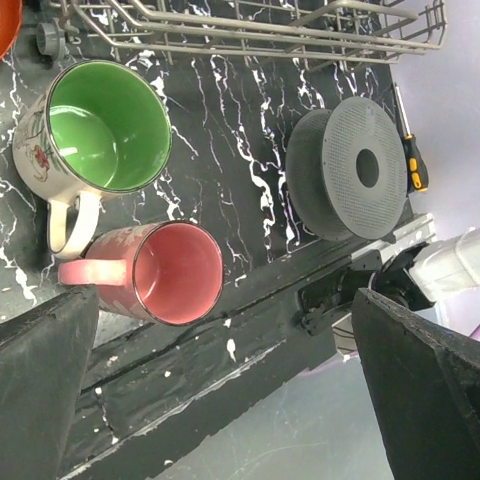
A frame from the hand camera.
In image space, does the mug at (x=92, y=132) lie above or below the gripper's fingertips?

above

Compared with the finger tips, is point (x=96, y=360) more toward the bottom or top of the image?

bottom

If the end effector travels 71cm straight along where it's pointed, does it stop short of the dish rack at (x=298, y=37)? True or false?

false

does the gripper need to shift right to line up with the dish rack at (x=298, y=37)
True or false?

true

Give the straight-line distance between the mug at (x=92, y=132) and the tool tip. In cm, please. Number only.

31.6

